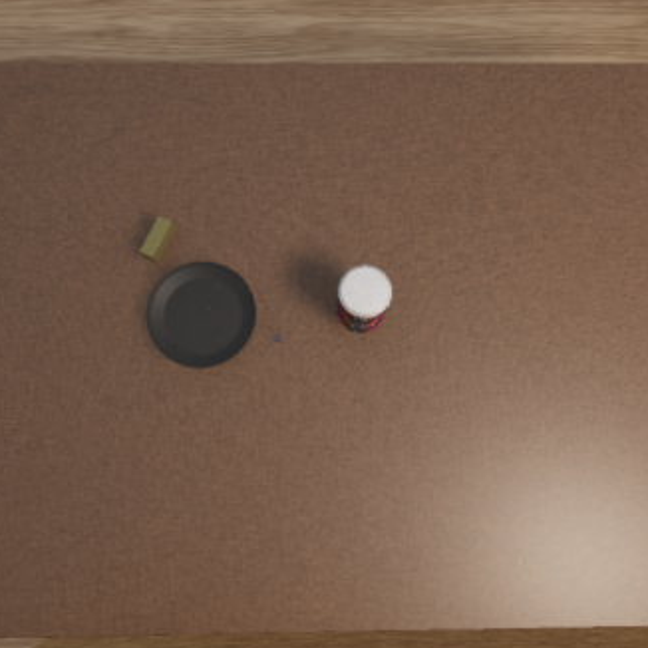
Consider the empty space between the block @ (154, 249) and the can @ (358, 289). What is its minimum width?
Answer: 25.5 centimetres
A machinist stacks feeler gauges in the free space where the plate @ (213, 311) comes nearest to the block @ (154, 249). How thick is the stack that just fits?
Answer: 2.6 centimetres
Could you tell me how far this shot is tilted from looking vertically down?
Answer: 11°
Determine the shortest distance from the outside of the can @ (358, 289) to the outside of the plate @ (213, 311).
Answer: 11.1 centimetres
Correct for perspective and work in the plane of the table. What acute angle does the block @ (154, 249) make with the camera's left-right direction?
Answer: 65°
